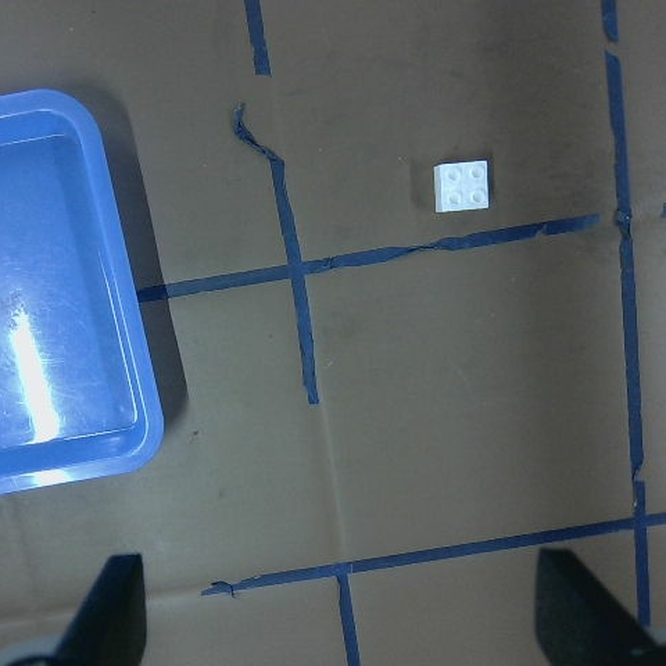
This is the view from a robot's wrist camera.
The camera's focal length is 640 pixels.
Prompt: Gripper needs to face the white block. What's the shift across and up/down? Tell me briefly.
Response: Move 10.2 centimeters to the right and 13.5 centimeters up to align with the white block.

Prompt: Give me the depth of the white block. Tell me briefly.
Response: The depth is 43.1 centimeters.

